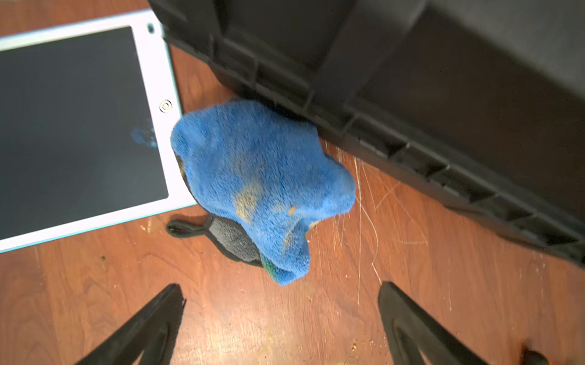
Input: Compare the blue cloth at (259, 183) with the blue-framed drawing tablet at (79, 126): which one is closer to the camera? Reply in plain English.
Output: The blue cloth at (259, 183) and the blue-framed drawing tablet at (79, 126) differ in depth, and the closer of them is the blue cloth.
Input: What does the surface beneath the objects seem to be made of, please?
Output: Wood
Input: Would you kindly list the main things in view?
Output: A tablet, a blue cloth, a dark grey item under the cloth, a black plastic object, gripper fingers and a wooden surface
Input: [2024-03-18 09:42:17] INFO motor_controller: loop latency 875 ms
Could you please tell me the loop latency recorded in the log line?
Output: 875 ms
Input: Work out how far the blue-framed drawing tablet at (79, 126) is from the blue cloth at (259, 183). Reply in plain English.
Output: The blue cloth at (259, 183) lies at a distance from the blue-framed drawing tablet at (79, 126) of about 0.198 metres.
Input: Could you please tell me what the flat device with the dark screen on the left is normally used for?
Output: Writing or drawing
